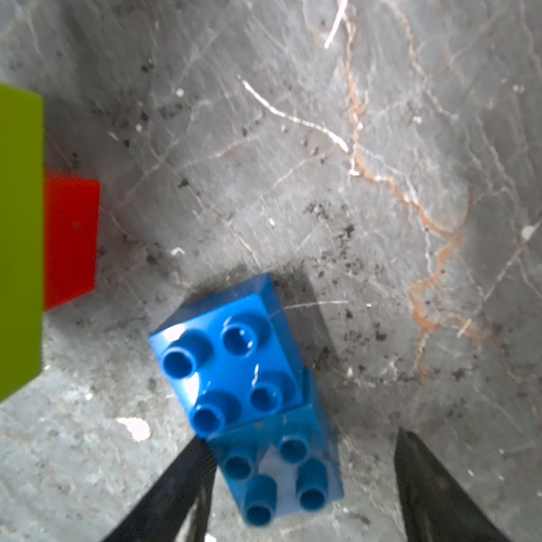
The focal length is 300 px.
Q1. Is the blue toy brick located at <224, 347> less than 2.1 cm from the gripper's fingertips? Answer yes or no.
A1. no

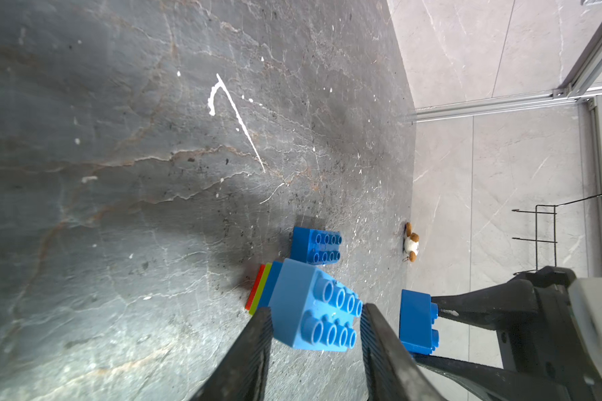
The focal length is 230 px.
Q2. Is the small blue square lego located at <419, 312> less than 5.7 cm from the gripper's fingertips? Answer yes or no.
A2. no

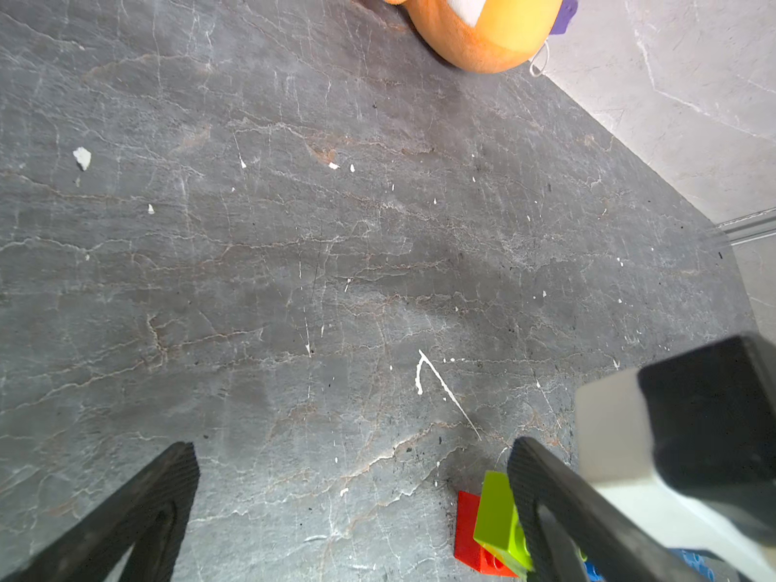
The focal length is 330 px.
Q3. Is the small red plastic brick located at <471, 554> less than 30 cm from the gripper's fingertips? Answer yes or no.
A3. yes

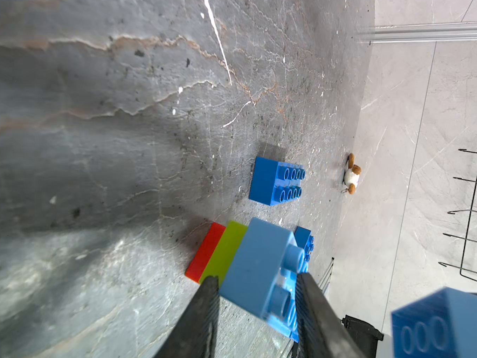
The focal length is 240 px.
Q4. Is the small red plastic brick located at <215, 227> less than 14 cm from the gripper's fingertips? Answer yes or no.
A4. yes

